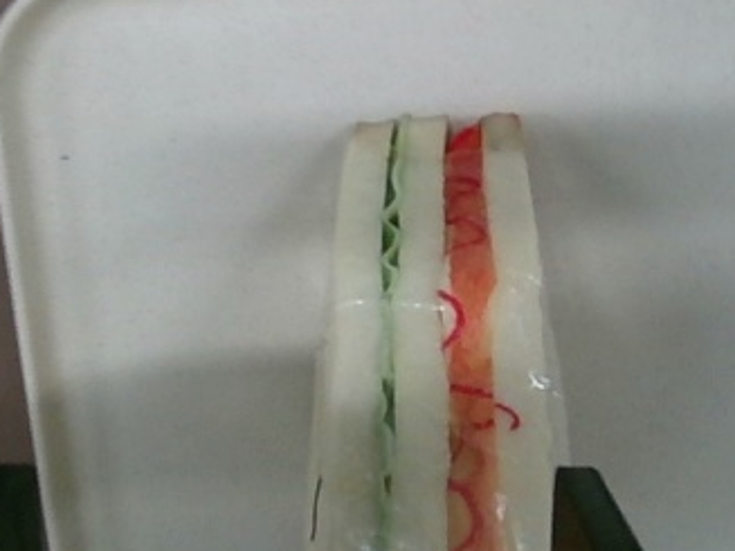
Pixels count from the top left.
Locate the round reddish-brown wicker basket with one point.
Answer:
This photo doesn't show any round reddish-brown wicker basket.
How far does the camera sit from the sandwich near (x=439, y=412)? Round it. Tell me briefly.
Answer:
About 19cm from the camera.
